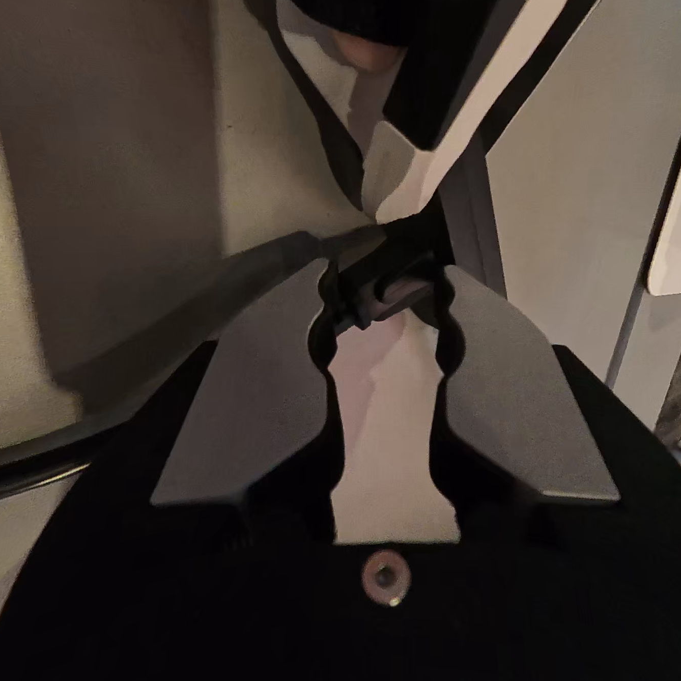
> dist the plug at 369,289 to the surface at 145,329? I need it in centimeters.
about 6.9 cm
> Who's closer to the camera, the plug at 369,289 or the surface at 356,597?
the surface at 356,597
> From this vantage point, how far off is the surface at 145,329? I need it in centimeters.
about 13.3 cm
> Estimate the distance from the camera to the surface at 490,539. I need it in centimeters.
about 5.9 cm
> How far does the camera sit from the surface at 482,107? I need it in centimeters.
about 8.4 cm
